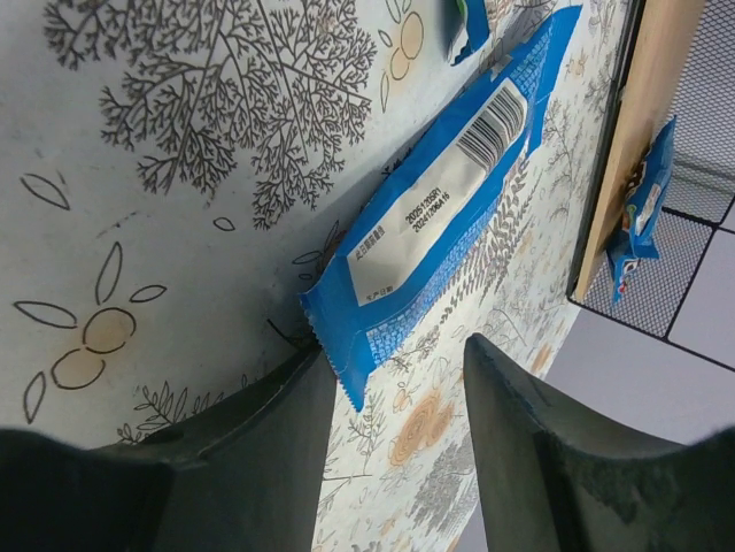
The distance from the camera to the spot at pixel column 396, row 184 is 13.9 centimeters.
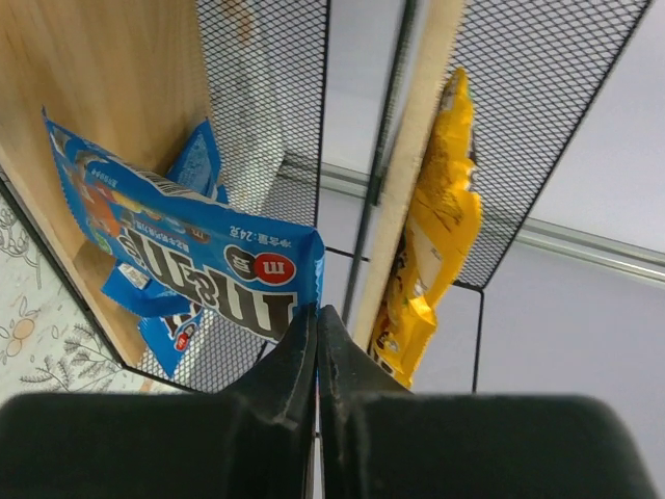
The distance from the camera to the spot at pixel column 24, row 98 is 17.0 centimeters.
